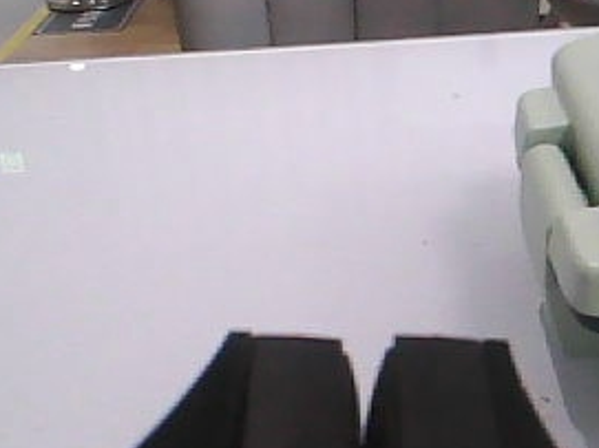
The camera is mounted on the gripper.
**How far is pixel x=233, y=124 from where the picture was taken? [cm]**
78.4 cm

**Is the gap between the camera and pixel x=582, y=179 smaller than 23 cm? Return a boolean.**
false

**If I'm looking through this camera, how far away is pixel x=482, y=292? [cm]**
53.8 cm

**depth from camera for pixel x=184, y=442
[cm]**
9.4 cm

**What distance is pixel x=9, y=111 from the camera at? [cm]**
85.0 cm

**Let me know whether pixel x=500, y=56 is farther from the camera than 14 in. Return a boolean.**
true

